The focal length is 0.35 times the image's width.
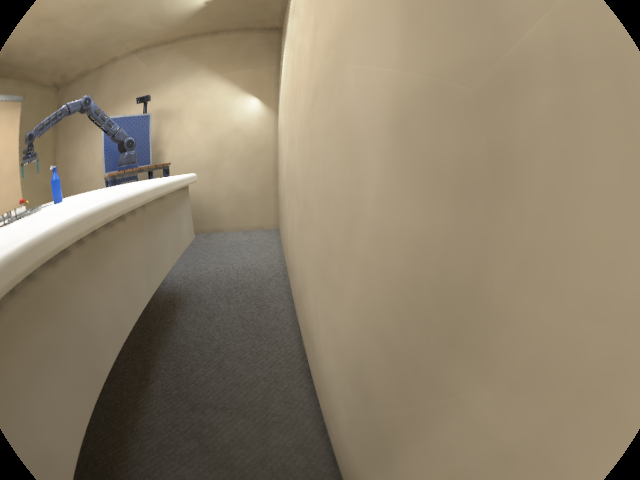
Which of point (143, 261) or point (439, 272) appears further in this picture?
point (143, 261)

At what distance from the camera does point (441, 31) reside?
3.44 inches

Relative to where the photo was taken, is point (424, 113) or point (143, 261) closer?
point (424, 113)

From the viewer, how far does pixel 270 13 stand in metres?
1.349

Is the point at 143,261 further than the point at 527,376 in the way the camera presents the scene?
Yes

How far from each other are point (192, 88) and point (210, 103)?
305 millimetres

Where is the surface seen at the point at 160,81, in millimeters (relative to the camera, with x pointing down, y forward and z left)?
(-1762, 1592, 1773)

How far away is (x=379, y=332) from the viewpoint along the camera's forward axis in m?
0.228

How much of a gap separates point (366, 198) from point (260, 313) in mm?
1088

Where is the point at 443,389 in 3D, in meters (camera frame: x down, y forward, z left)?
(0.109, 0.121, -0.090)

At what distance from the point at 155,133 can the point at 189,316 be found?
2075mm

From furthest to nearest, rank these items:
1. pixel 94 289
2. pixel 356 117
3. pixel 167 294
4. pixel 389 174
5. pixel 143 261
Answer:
pixel 167 294 → pixel 143 261 → pixel 94 289 → pixel 356 117 → pixel 389 174

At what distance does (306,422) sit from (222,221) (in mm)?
2224

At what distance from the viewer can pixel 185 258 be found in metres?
1.738

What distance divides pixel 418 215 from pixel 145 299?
90.9 centimetres

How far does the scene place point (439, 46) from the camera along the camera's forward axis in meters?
0.095

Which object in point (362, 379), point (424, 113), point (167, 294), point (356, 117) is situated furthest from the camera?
point (167, 294)

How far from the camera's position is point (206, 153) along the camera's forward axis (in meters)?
2.057

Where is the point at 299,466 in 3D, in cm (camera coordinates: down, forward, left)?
(69.0, 43.0, 6.2)

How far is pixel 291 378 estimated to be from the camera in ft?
2.549

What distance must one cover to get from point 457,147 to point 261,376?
957 mm

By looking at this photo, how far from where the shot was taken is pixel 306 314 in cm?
79.3

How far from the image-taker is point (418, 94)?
0.433 feet
